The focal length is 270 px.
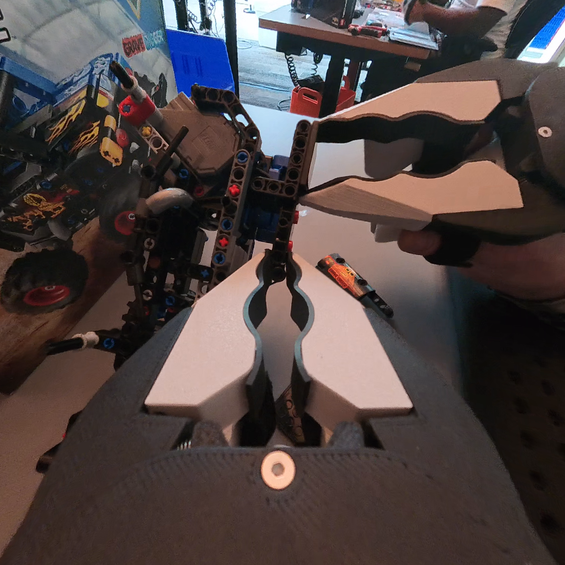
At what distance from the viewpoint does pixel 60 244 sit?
18.4 centimetres

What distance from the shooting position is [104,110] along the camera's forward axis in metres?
0.19

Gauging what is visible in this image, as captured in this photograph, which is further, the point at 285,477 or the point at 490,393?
the point at 490,393

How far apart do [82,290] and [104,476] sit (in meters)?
0.21

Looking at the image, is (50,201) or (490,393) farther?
(490,393)

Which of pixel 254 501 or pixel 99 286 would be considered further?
pixel 99 286

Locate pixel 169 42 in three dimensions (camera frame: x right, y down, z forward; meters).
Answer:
(-0.172, -0.363, 0.406)

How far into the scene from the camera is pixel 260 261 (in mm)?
120

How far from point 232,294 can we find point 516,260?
0.18 meters

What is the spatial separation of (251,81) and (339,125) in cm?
302.5

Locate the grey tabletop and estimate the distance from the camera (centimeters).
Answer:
(394, 310), 25.3 centimeters

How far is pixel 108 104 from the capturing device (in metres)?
0.19

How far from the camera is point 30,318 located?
18.0 cm

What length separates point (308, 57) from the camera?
2.59 metres

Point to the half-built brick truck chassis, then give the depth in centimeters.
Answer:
(202, 212), 13.2 centimeters

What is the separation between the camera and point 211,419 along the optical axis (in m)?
0.06

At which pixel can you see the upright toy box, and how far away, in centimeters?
(46,66), 14.6 centimeters

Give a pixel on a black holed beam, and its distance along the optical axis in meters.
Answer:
(288, 205), 0.133 meters

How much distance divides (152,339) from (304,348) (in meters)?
0.05

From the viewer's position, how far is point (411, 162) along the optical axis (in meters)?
0.17

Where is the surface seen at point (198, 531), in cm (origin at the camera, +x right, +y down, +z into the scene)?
(-1.3, 3.9, 4.2)
